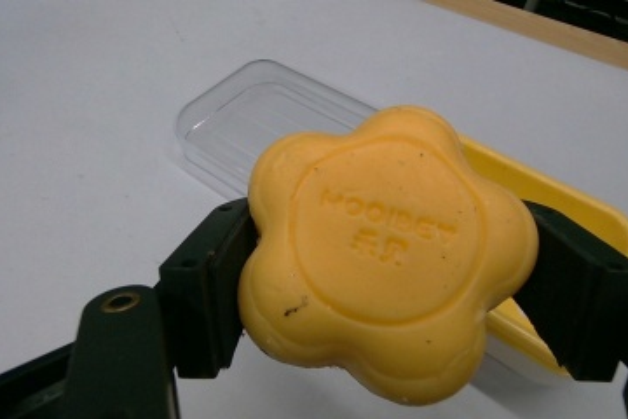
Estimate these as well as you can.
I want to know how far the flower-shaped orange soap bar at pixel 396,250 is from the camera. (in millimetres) 64
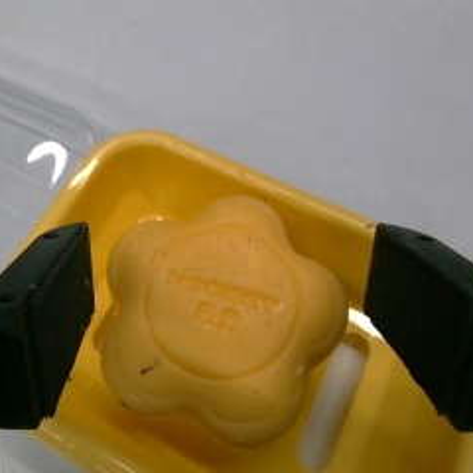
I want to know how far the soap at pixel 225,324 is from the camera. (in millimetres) 101
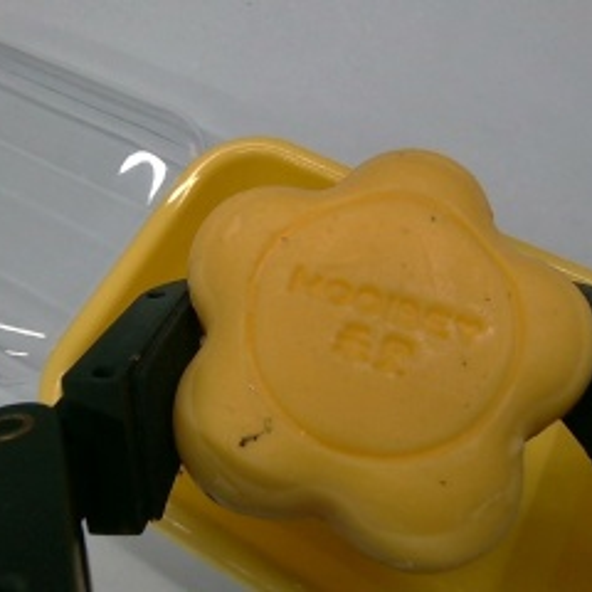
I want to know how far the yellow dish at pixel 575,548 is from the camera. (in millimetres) 114
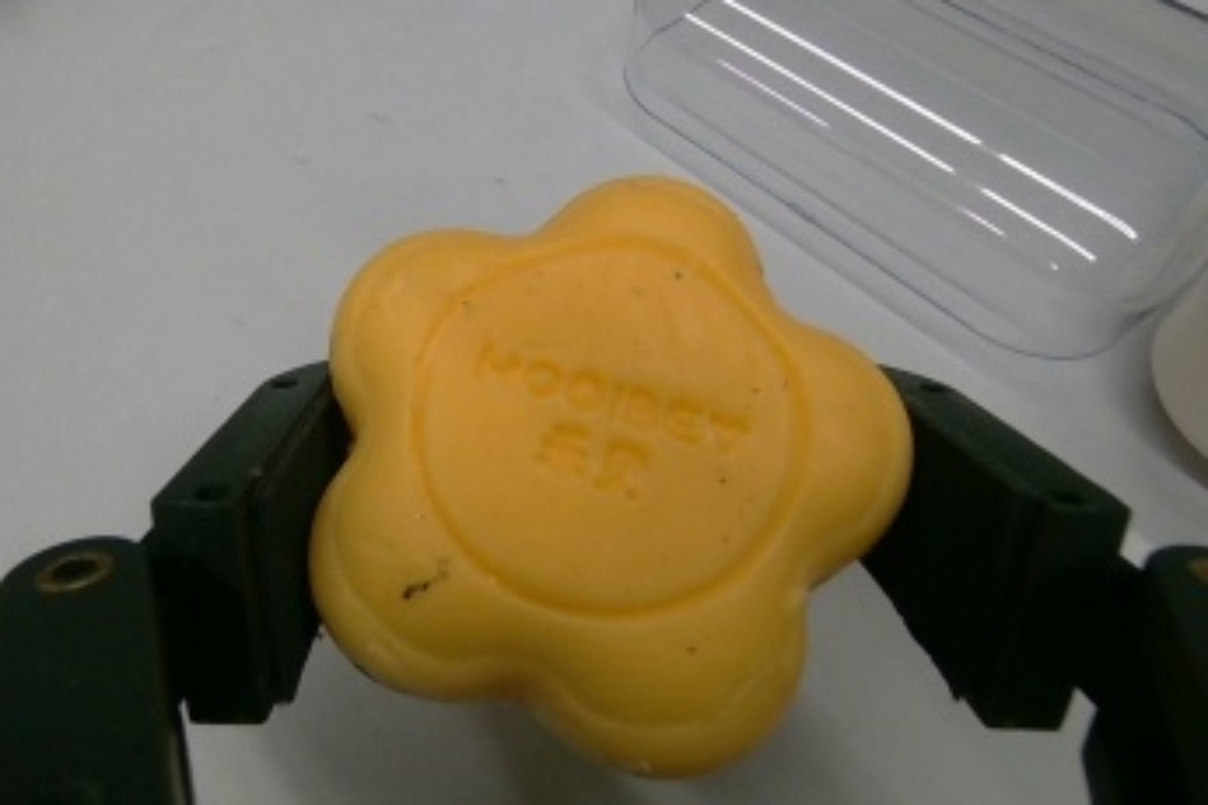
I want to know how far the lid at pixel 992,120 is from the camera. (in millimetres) 186
